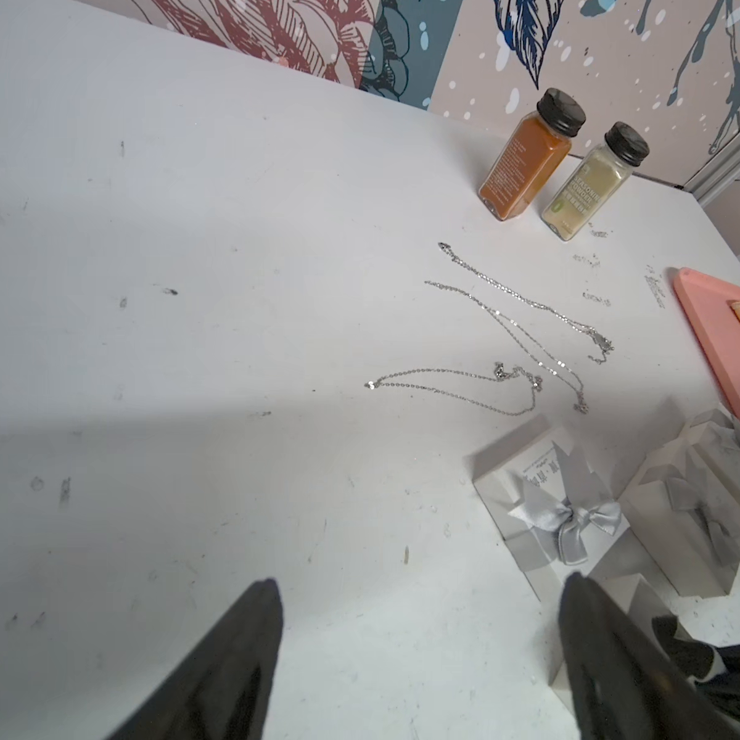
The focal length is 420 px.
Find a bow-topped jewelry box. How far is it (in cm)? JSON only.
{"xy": [552, 504], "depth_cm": 24.4}
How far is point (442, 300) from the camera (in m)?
0.33
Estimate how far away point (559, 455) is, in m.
0.27
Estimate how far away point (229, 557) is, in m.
0.19
